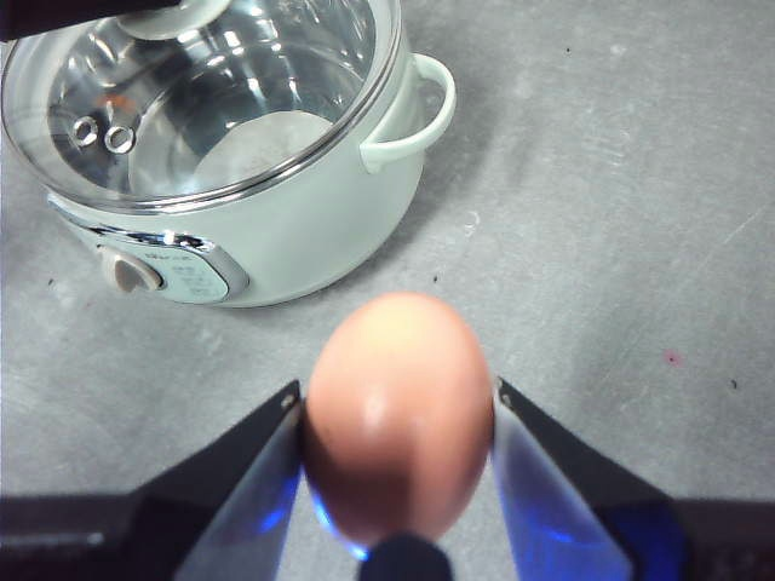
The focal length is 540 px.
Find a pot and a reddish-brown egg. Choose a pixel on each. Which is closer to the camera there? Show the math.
Pot: at (303, 230), depth ≈ 30.9 cm
Reddish-brown egg: at (400, 448), depth ≈ 10.2 cm
Depths: 10.2 < 30.9
Closer to the camera: reddish-brown egg
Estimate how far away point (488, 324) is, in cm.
36.7
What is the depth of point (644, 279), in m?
0.366
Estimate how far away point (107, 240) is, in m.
0.298
